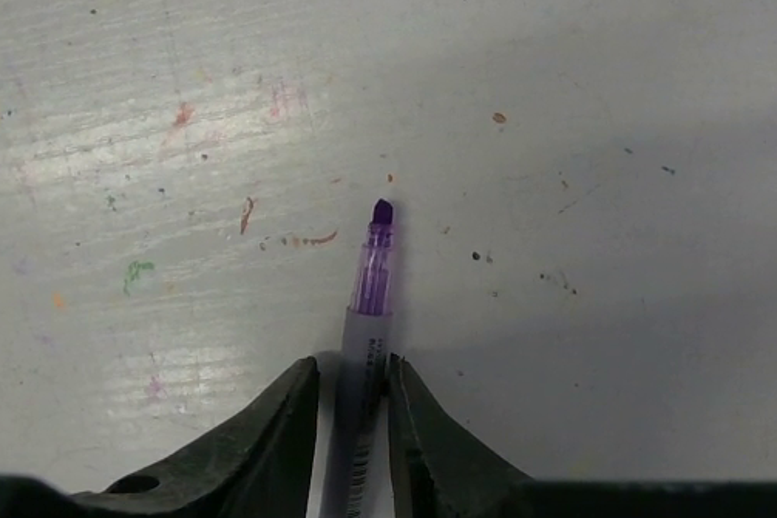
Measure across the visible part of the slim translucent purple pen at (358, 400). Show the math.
Real size ≈ 1.1 cm
Endpoints: (335, 397), (379, 403)
Size in pixels = √((379 − 335)² + (403 − 397)²) = 44 px
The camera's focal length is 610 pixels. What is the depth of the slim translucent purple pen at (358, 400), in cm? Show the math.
Depth = focal length × real size / size in pixels = 610 × 1.1 / 44 = 15.2 cm
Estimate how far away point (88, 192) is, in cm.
14.7
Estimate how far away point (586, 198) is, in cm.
13.8
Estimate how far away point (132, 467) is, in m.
0.162
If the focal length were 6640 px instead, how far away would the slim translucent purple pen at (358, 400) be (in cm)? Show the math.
Depth = focal length × real size / size in pixels = 6640 × 1.1 / 44 = 166.0 cm
